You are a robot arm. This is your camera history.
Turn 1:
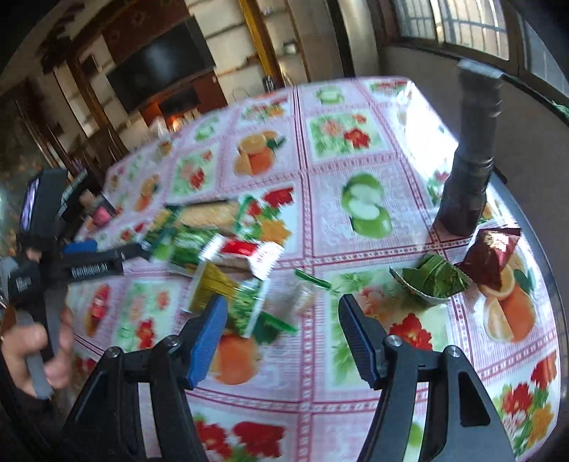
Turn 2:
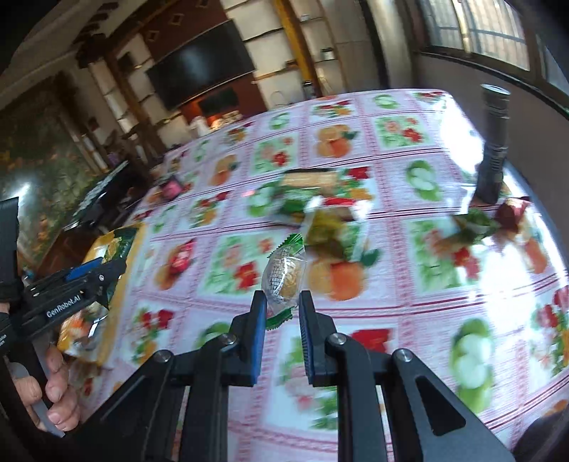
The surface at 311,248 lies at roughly 9.8 inches from the camera.
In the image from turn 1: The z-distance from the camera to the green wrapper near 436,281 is 4.6 inches.
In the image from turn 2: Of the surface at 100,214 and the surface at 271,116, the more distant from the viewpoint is the surface at 100,214.
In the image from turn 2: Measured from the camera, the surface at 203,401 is 1.7 inches away.
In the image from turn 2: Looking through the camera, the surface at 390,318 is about 6.6 inches away.
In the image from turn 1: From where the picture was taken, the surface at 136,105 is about 69.4 inches away.
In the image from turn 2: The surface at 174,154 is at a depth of 25.6 inches.
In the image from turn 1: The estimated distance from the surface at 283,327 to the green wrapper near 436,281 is 4.4 inches.
